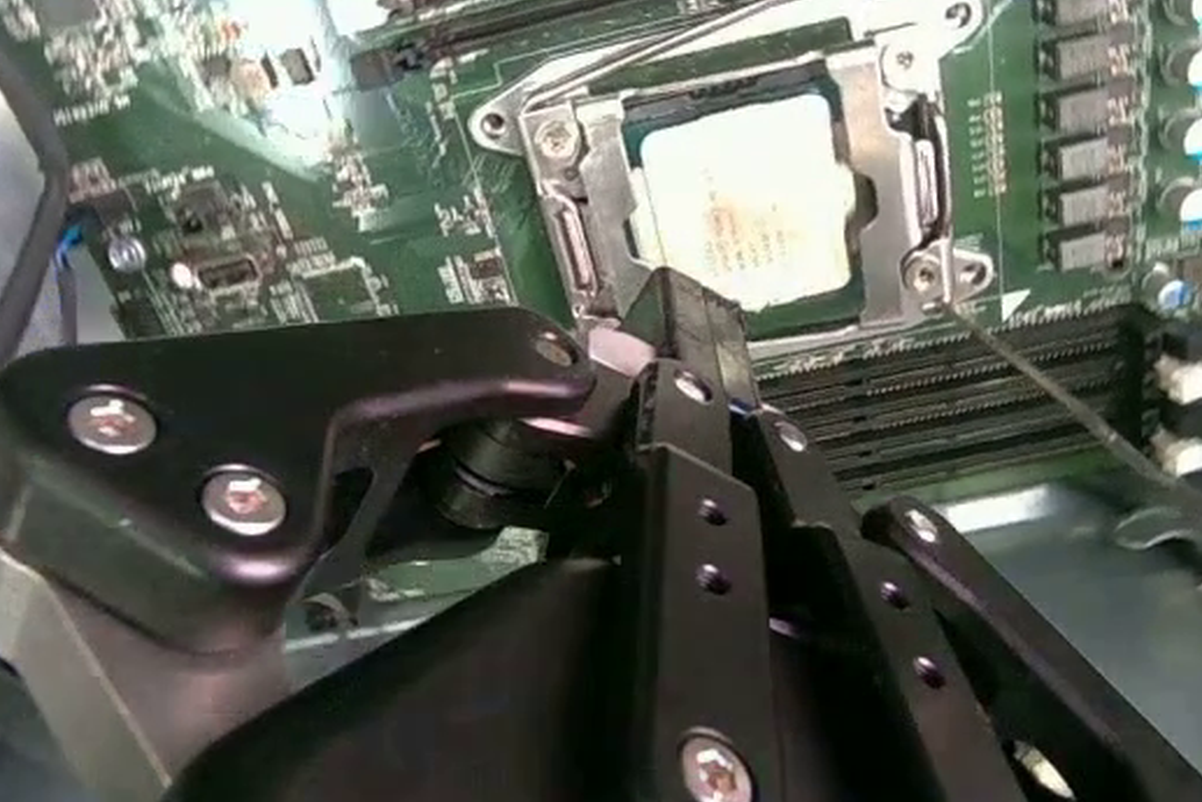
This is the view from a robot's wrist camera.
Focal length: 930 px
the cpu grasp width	4.6 cm
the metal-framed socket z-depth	19.9 cm
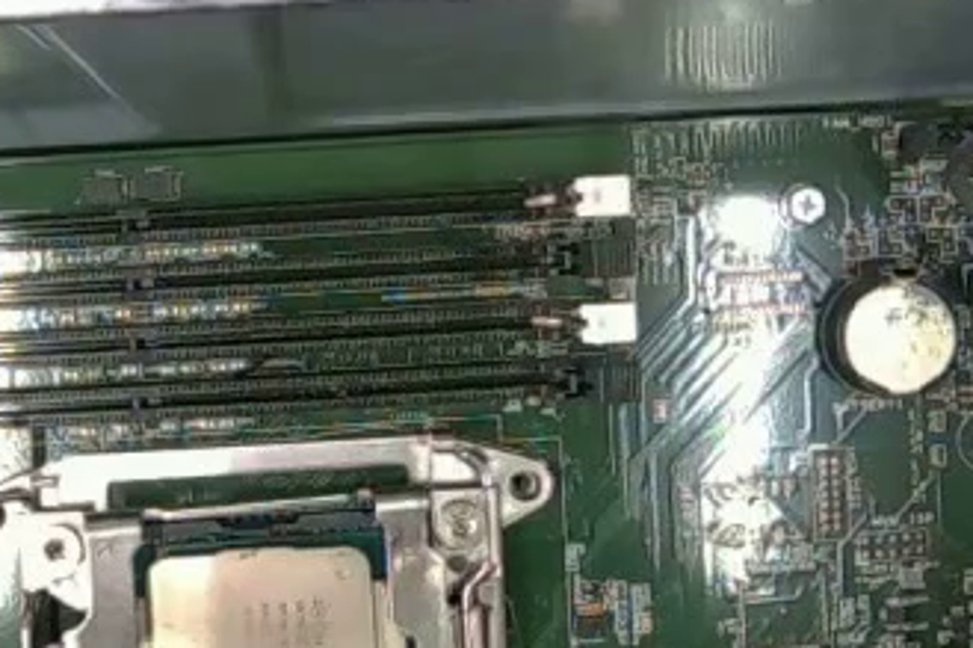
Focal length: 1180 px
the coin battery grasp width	2.4 cm
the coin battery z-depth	20.6 cm
